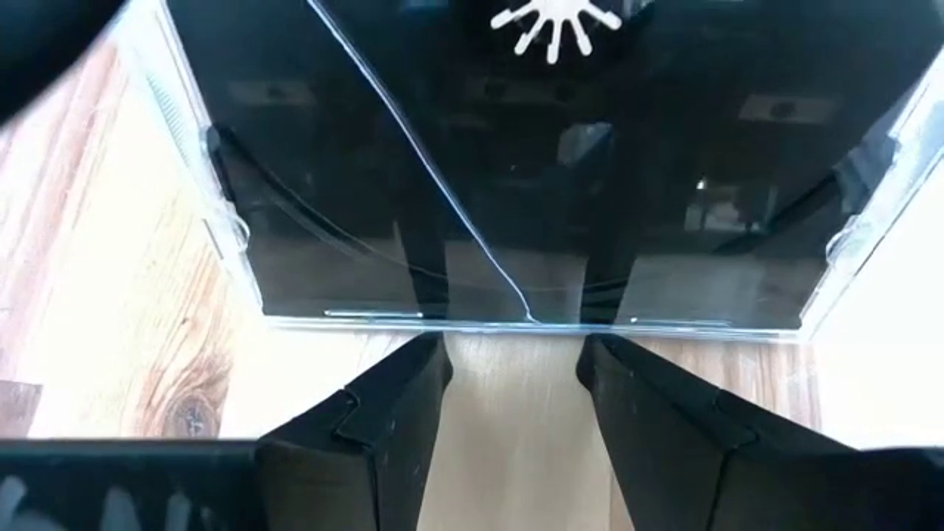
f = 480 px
- I'd like to know the vertical offset, gripper frame, from my fingers' line to the case at pixel (657, 186).
[1] 41 mm up [2] 41 mm down
- 1
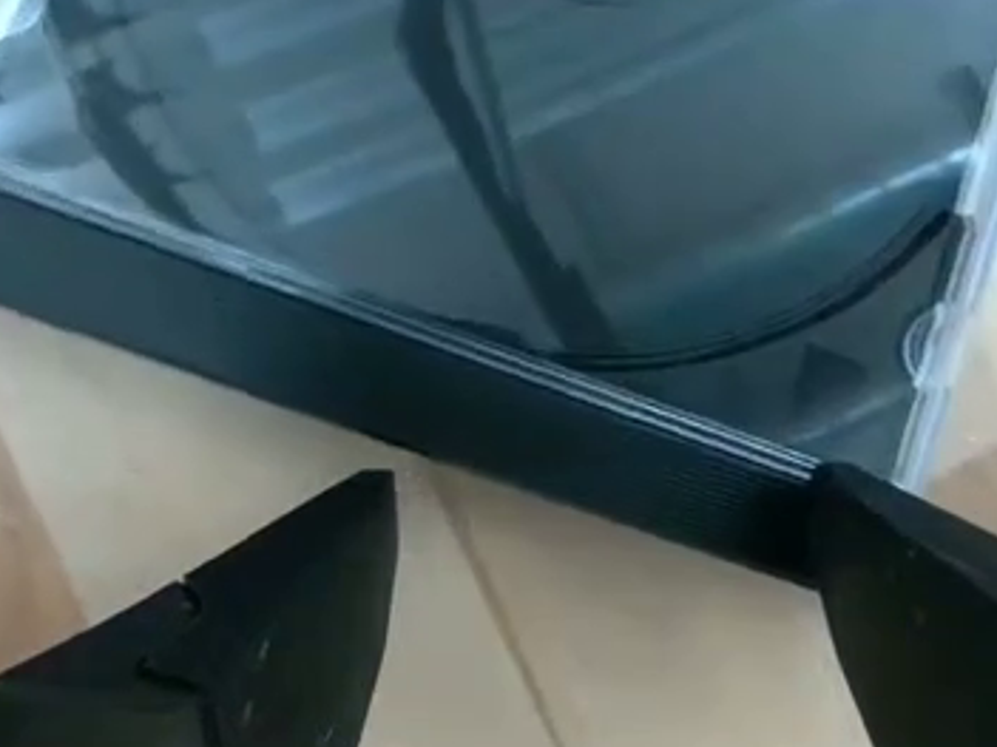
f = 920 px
- I'd like to know the vertical offset, gripper frame, from my fingers' line to the case at pixel (484, 132).
[1] 42 mm down [2] 42 mm up
- 2
